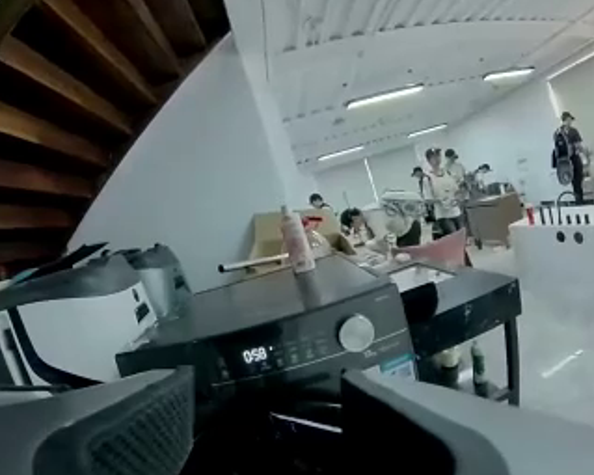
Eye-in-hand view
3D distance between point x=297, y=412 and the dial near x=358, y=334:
0.18 metres.
